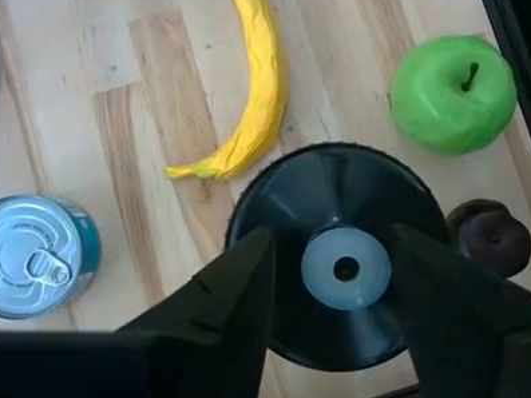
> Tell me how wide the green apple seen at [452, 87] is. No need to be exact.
The physical width of the green apple seen at [452, 87] comes out to 7 centimeters.
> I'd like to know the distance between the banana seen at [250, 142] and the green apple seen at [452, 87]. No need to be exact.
As the crow flies, the banana seen at [250, 142] to the green apple seen at [452, 87] is 14 centimeters.
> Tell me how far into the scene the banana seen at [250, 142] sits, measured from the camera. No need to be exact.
The camera is separated from the banana seen at [250, 142] by 30 centimeters.
